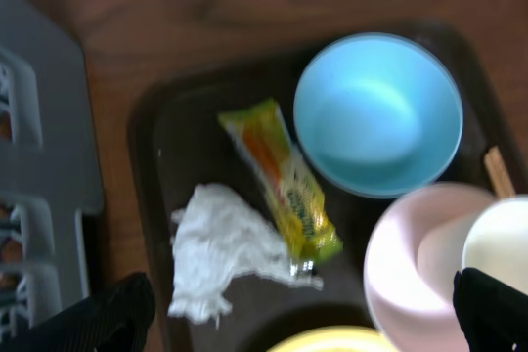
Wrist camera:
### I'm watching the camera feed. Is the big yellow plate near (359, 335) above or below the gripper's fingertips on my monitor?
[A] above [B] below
B

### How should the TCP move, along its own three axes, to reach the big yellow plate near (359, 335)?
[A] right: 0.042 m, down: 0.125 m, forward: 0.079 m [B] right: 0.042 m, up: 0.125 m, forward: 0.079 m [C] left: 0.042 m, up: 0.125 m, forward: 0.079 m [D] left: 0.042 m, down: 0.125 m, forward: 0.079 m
A

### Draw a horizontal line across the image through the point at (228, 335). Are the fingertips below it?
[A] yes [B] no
B

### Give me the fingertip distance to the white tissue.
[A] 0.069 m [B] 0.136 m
B

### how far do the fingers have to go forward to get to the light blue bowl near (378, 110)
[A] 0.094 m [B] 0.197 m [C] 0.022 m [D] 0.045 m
B

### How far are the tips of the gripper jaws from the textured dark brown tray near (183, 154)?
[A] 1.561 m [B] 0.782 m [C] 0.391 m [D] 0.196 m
D

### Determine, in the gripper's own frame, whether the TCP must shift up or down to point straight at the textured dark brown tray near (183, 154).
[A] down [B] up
A

